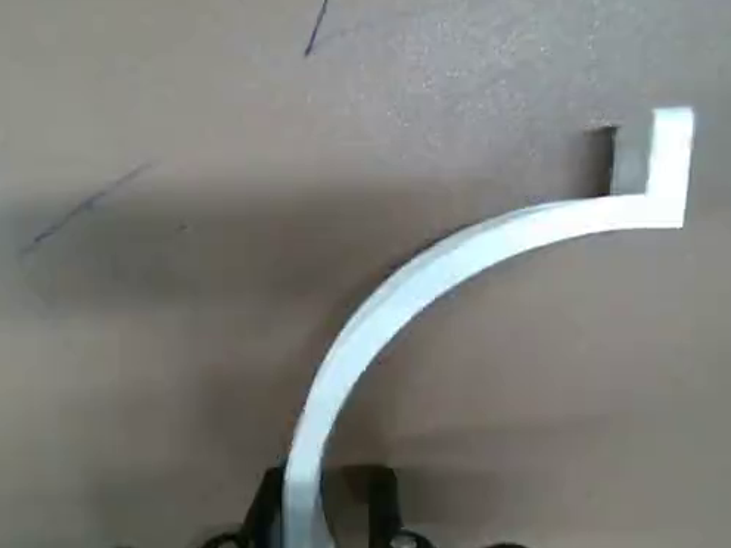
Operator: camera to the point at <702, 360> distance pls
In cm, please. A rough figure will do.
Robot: 15 cm or so.
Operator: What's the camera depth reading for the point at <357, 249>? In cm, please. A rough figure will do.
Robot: 14 cm, roughly.
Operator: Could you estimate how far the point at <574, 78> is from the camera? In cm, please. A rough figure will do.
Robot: Maybe 14 cm.
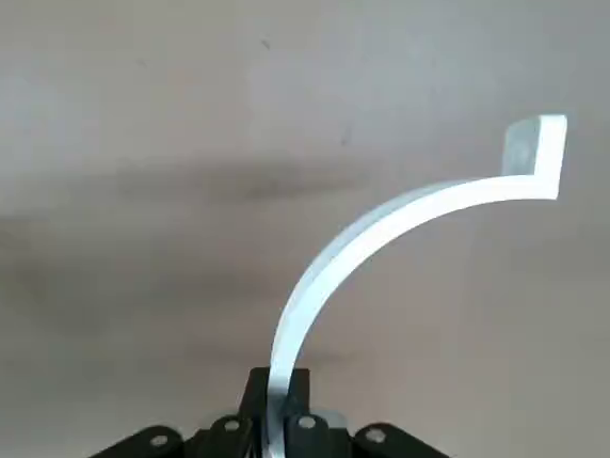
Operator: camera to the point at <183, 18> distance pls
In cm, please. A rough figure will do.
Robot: 34 cm or so.
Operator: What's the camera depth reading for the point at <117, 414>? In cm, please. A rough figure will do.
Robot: 43 cm, roughly.
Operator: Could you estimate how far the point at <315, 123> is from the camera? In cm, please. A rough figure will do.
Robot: Maybe 36 cm.
